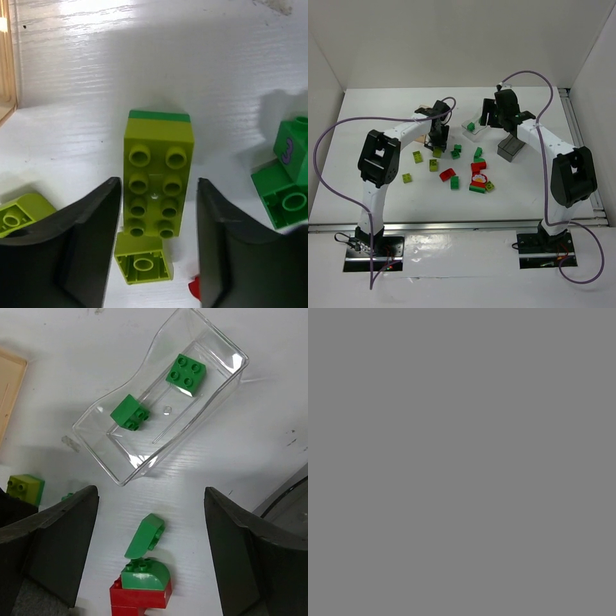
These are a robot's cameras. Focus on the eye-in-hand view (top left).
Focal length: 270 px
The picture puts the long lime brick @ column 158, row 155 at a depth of 4.9 in.
